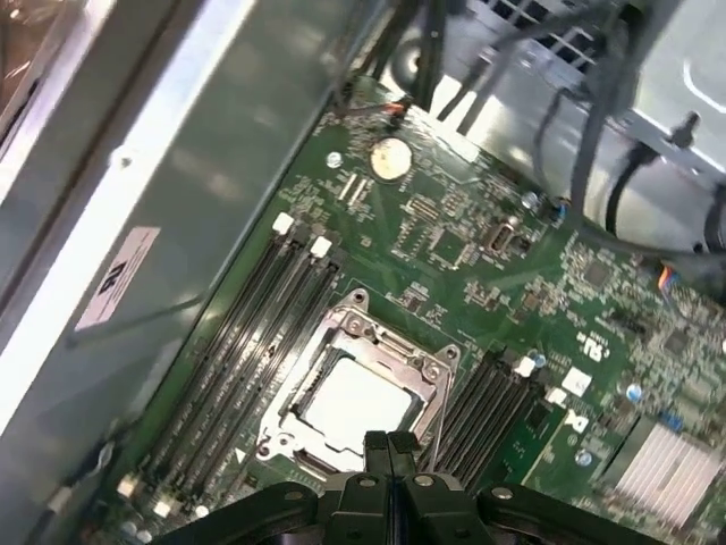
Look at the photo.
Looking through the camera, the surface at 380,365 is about 9.0 inches away.
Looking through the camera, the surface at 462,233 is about 9.1 inches away.
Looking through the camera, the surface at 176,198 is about 4.9 inches away.
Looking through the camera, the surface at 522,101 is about 9.5 inches away.
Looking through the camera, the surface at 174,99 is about 3.0 inches away.
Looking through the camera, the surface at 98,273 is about 3.1 inches away.
